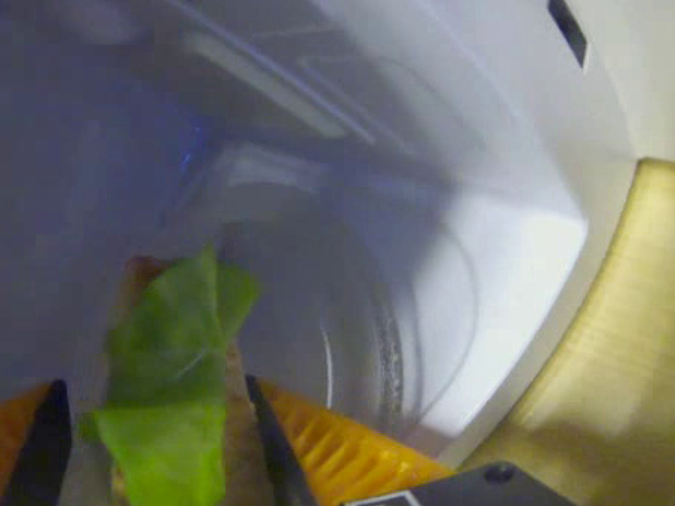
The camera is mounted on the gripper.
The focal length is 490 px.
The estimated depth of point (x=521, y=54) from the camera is 0.09 m.
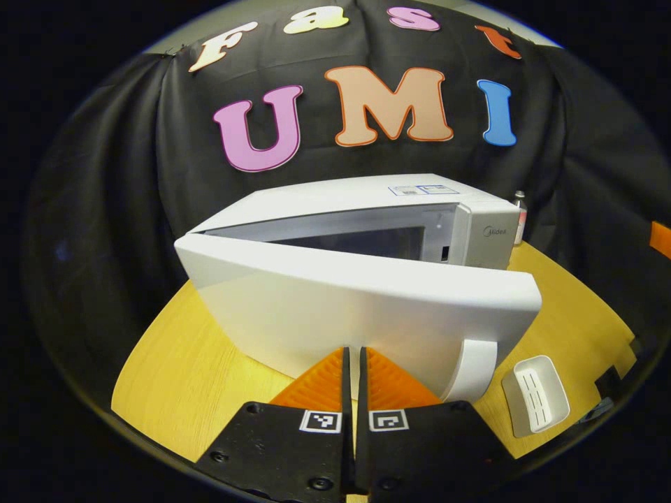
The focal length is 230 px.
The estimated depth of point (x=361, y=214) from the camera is 0.21 m.
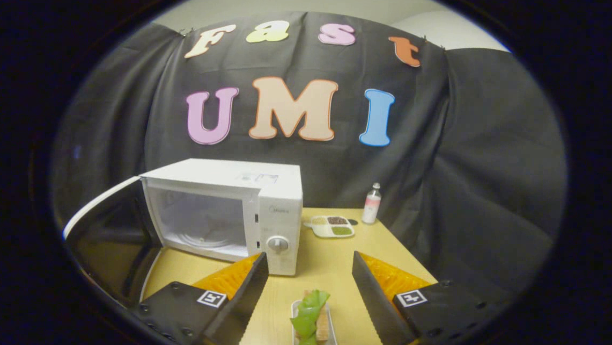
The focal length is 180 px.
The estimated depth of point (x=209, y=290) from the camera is 0.06 m.
